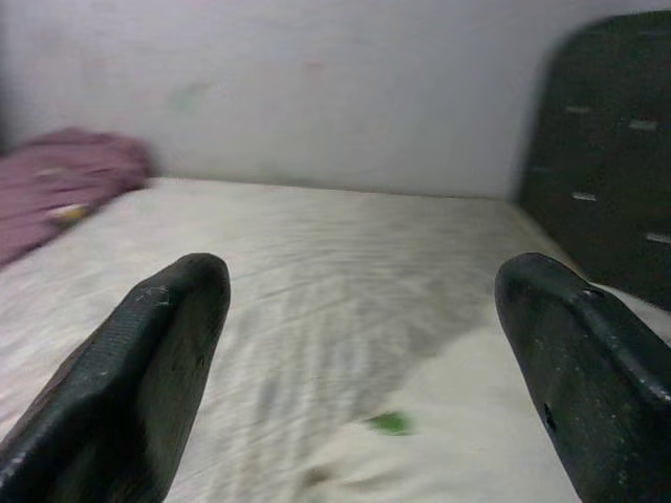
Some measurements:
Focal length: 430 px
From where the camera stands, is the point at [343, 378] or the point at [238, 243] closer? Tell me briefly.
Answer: It's the point at [343, 378].
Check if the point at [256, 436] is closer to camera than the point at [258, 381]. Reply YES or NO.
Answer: YES
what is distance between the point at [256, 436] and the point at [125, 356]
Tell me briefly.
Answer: roughly 52.7 cm
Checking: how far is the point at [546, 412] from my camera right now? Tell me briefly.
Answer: That's 8.3 cm.
